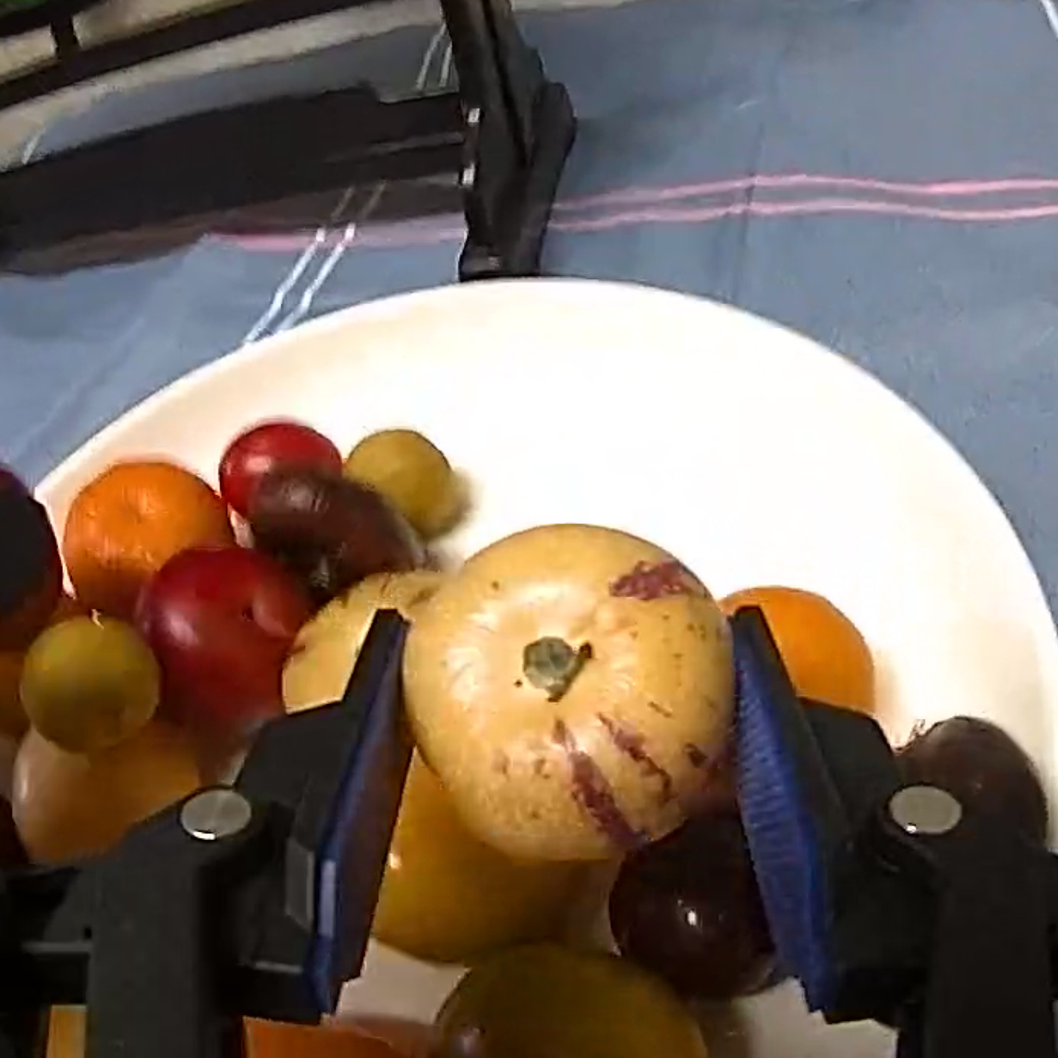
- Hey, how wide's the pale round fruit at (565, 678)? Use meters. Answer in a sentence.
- The pale round fruit at (565, 678) is approximately 0.038 m in width.
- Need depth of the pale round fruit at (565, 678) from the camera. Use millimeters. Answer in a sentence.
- Along the camera's viewing axis, the pale round fruit at (565, 678) is 97 mm out.
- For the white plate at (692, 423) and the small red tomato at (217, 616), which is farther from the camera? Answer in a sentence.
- Between the white plate at (692, 423) and the small red tomato at (217, 616), the one lying at greater depth is the white plate.
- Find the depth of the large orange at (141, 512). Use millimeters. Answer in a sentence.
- From the lens, the large orange at (141, 512) is about 206 mm away.
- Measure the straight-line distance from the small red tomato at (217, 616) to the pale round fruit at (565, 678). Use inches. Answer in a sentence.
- distance from the small red tomato at (217, 616) to the pale round fruit at (565, 678) is roughly 4.2 in
